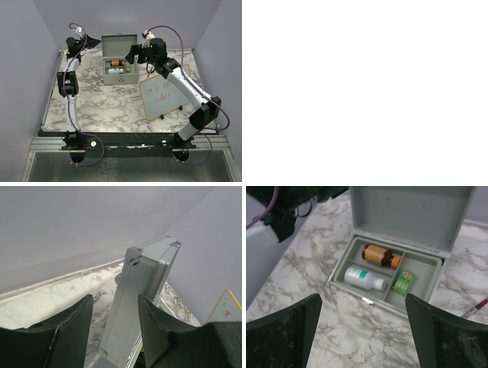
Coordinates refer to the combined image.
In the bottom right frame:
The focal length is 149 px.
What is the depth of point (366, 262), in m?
0.419
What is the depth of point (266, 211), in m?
0.338
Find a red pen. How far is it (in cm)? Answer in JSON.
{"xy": [476, 308], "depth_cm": 37.0}
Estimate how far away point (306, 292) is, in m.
0.549
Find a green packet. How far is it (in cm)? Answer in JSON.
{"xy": [404, 282], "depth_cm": 35.7}
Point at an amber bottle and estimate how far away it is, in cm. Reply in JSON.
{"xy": [378, 255], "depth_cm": 37.7}
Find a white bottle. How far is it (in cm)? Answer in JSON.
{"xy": [360, 279], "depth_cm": 36.7}
